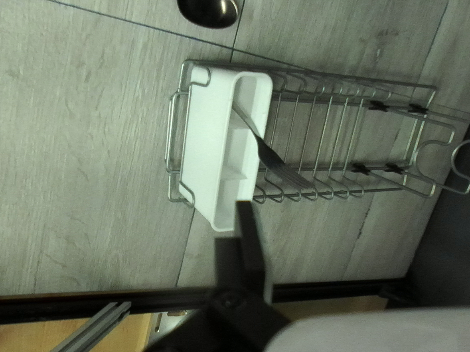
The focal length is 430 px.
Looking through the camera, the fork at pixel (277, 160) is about 40 centimetres away.
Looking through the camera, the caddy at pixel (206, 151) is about 43 centimetres away.
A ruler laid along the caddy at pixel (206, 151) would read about 15 centimetres.
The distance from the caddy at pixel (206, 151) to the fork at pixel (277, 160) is 7 centimetres.
